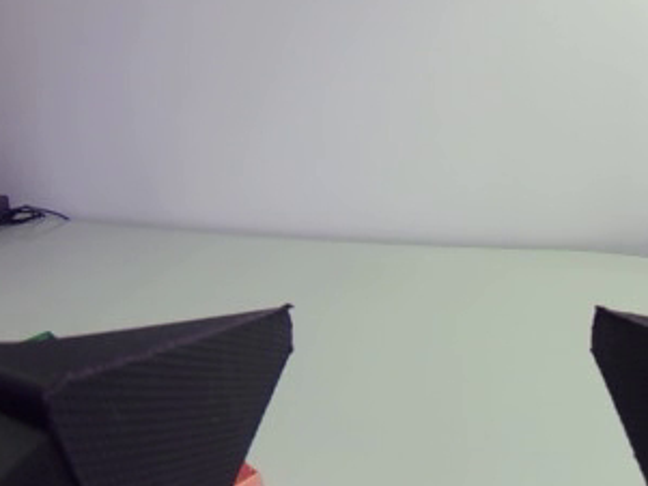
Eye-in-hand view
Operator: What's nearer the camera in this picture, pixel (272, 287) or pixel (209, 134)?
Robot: pixel (272, 287)
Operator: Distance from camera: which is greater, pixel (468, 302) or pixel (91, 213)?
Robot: pixel (91, 213)
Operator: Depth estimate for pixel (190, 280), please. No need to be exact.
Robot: approx. 68 centimeters
